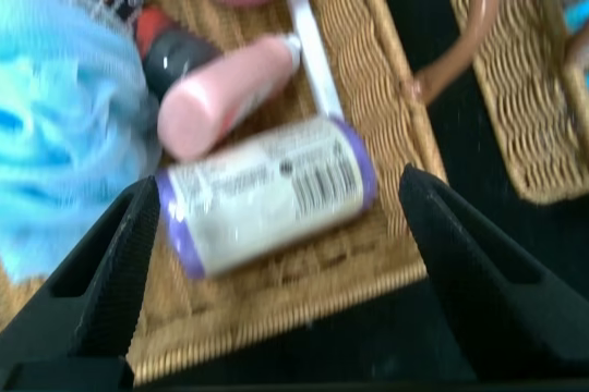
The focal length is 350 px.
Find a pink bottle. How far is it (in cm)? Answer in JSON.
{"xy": [226, 93], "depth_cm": 18.3}
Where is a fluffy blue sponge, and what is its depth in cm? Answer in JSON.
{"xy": [7, 152], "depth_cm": 12.6}
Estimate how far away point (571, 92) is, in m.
0.222
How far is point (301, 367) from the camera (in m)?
0.241
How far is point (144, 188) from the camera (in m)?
0.111
